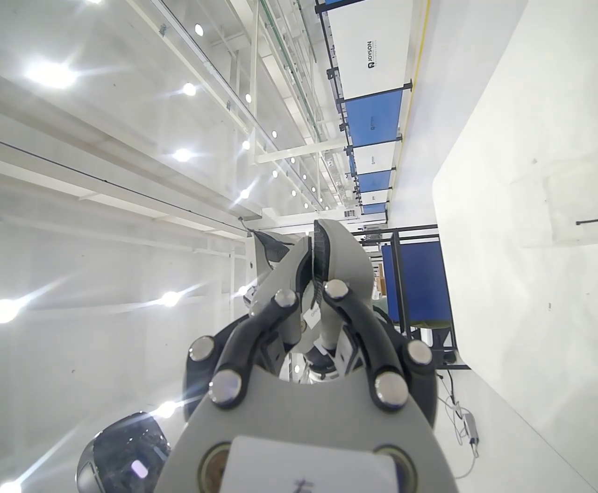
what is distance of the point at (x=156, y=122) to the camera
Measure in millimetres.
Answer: 3744 millimetres.
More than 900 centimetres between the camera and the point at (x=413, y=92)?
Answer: No.
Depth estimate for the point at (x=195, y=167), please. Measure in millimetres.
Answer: 4455 millimetres.
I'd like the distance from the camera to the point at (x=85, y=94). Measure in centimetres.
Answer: 285 centimetres.
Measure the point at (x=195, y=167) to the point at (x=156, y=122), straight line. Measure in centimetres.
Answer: 101 centimetres.
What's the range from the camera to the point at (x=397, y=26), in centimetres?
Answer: 251 centimetres.
